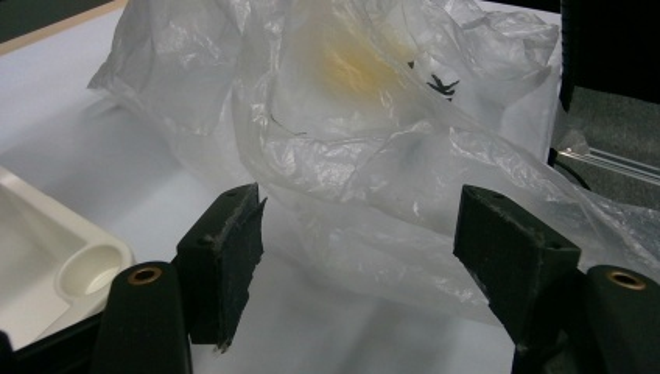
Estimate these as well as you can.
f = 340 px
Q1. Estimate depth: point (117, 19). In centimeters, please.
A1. 39.5 cm.

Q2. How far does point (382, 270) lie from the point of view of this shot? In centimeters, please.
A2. 18.5 cm.

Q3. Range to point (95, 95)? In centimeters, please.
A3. 29.4 cm.

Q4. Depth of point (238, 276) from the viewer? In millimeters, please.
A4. 79 mm.

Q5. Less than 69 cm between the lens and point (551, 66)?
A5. Yes.

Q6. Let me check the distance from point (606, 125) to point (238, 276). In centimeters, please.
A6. 160.5 cm.

